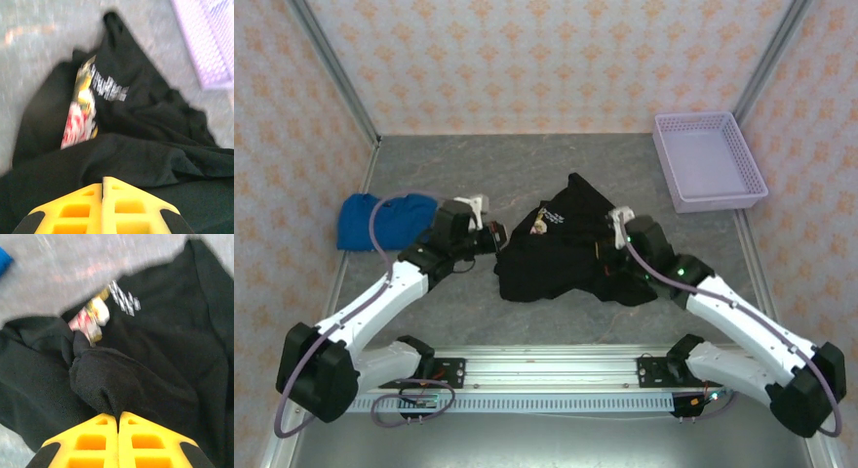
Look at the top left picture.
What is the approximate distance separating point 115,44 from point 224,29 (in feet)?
1.860

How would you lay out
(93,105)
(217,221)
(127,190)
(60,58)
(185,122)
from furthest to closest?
(185,122)
(60,58)
(93,105)
(217,221)
(127,190)

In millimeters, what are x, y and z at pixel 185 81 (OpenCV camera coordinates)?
(174, -90, 505)

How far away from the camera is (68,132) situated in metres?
0.232

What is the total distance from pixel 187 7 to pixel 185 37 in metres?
0.079

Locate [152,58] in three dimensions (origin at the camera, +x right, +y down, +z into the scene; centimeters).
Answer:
(7.9, -13.1, 43.9)

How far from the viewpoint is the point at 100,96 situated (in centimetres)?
27.4

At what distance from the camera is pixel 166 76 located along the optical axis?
45.7cm

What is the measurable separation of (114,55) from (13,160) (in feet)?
0.700

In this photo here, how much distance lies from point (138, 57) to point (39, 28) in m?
0.176

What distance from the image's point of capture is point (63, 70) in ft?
0.872

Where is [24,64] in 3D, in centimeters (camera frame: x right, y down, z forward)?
(-12.4, -7.1, 24.8)

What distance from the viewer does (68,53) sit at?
298mm

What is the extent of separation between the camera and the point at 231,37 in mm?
688

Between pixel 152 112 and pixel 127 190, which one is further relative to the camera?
pixel 152 112

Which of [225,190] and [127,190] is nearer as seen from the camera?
[127,190]

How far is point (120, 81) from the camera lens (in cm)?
30.5

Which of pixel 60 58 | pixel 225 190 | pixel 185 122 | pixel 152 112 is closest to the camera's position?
pixel 225 190

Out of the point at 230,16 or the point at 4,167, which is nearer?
the point at 4,167

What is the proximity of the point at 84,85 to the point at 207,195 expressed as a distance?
0.187 meters

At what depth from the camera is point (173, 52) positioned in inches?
19.99

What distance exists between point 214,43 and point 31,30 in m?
0.440

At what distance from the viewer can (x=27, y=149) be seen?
211 mm
